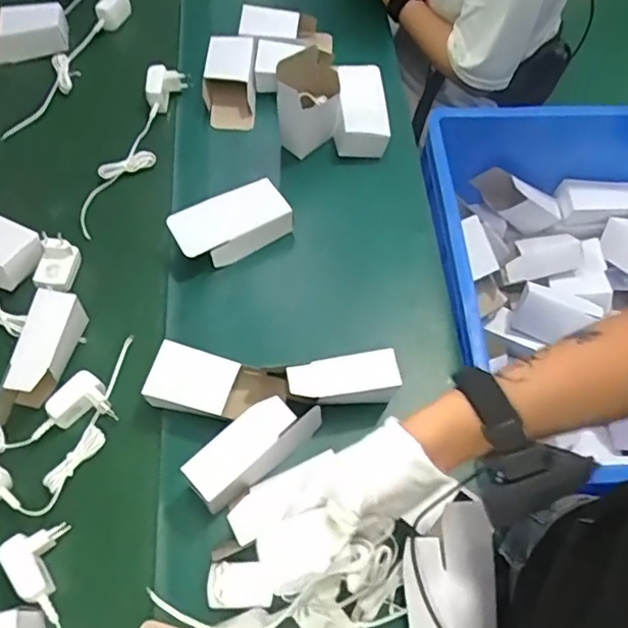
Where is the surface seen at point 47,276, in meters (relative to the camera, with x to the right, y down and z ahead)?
(-0.321, -0.045, 0.713)

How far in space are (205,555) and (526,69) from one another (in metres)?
0.99

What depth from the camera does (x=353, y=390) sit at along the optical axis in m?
0.61

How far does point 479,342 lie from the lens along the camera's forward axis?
680mm

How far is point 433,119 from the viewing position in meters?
0.83

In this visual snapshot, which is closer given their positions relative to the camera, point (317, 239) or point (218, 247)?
point (218, 247)

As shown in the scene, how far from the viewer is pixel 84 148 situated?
85.1 cm

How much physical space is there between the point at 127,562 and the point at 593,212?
32.71 inches

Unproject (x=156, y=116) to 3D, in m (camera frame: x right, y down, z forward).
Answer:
(-0.230, -0.288, 0.863)

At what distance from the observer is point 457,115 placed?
2.788 feet

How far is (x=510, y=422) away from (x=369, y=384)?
0.760 feet

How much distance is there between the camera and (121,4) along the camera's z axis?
952 millimetres

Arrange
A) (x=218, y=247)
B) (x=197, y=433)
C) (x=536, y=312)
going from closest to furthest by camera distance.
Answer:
(x=197, y=433), (x=218, y=247), (x=536, y=312)

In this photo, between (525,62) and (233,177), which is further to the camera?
(525,62)

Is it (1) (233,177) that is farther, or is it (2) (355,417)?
(1) (233,177)

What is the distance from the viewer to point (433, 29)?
0.95m

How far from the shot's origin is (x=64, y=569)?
1.929ft

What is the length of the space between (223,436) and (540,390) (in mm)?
310

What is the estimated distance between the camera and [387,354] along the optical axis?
62.7cm

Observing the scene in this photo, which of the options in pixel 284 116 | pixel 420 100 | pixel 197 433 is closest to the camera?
pixel 197 433

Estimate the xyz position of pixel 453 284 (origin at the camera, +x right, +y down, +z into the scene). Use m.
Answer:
(0.173, -0.036, 0.736)

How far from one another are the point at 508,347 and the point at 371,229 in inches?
11.31

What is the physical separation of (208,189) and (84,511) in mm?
428
